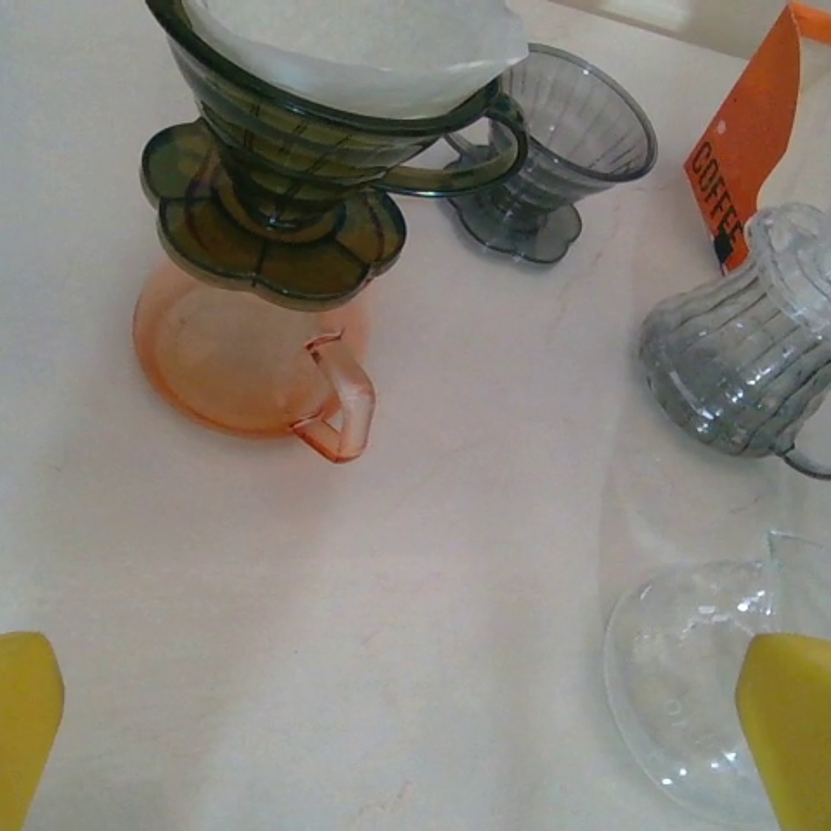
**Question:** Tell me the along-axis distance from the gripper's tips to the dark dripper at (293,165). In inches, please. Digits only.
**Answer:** 5.4

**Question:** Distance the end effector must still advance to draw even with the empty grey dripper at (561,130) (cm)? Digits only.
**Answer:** 37.2

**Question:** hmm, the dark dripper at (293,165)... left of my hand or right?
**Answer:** left

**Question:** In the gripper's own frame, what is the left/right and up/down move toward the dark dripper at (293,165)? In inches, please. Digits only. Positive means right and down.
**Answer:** -1.2, -2.0

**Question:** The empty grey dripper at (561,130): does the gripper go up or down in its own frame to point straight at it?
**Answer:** up

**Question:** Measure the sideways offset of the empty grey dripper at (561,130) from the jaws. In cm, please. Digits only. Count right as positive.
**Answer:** 10.0

